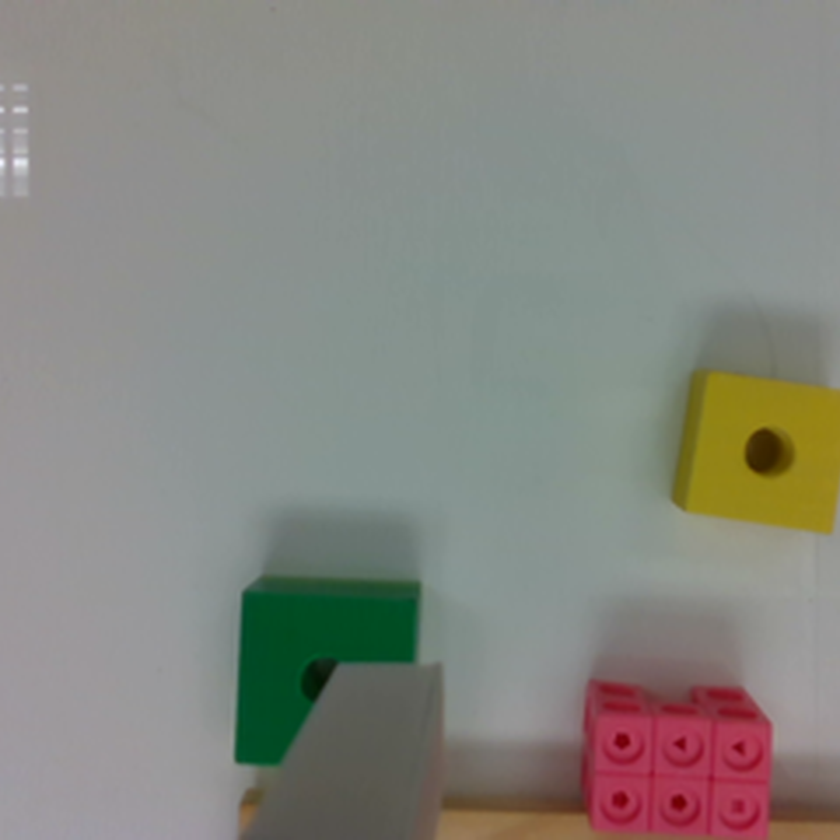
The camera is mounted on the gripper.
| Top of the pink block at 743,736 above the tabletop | 3.9 cm. |
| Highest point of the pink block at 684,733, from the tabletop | 3.8 cm. |
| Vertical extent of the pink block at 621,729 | 3.7 cm. |
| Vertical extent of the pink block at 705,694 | 1.8 cm. |
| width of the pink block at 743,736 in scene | 1.8 cm. |
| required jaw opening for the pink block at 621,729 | 2.0 cm. |
